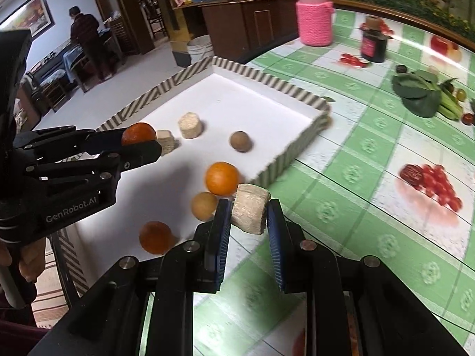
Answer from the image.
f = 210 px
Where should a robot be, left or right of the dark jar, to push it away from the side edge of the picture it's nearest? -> right
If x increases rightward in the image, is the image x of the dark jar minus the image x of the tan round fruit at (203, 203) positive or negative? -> positive
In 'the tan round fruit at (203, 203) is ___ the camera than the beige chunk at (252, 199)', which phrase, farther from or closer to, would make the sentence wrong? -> closer to
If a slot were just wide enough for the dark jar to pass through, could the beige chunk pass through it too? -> yes
